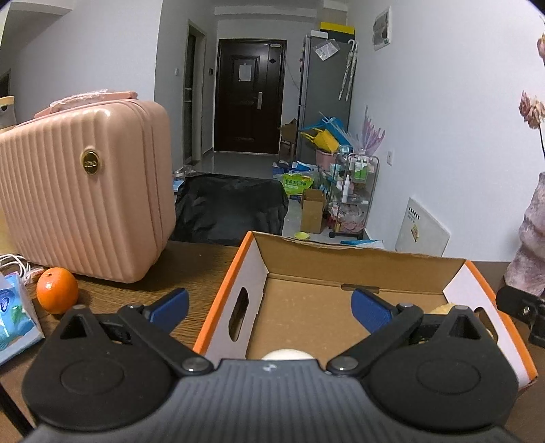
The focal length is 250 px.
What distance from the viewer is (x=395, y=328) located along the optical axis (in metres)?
0.08

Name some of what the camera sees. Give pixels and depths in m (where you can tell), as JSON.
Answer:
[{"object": "open cardboard box", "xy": [354, 273], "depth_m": 0.334}, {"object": "tissue pack", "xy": [13, 316]}, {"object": "white foam ball", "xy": [288, 355]}, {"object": "pink suitcase", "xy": [85, 191], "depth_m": 0.230}]

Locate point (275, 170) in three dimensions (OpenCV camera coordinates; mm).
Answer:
(58, -686, 3008)

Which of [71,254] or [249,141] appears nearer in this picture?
[71,254]

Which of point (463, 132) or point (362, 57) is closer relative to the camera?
point (463, 132)

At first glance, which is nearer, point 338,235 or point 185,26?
point 338,235

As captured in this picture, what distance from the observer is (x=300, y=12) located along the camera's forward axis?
9.906 ft

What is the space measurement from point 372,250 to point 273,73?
441.4cm

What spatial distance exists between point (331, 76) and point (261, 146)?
229.3 centimetres

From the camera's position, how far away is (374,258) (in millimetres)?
319

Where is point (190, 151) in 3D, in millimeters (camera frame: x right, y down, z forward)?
(-1209, -1153, 3607)

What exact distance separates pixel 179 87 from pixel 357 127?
6.953ft

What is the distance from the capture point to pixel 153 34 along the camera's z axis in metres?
1.72

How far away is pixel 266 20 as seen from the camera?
3286 mm

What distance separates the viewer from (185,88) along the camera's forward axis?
2.90m

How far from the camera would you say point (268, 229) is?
108.4cm

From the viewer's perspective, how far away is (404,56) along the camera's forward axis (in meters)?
1.19

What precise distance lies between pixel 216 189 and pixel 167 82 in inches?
79.28
